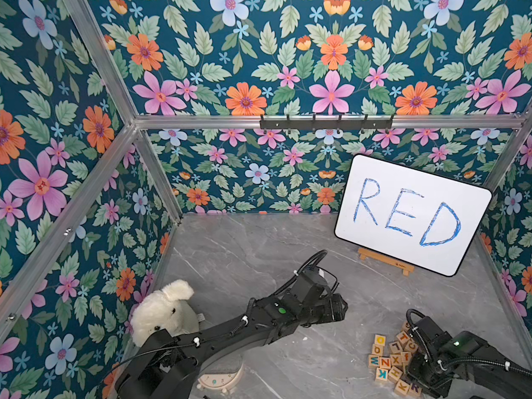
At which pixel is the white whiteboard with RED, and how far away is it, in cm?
(433, 231), 95.1 cm
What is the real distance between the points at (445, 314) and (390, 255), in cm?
24.7
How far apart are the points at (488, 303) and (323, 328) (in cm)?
53.8
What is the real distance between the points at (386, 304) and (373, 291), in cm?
5.9
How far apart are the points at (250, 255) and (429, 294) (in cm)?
62.0
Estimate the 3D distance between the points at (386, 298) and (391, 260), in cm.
12.6
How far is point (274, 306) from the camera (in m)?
0.625
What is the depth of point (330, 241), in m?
1.144
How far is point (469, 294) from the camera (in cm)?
100.8
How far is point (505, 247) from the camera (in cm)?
108.1
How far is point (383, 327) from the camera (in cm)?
93.7
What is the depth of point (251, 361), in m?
0.878
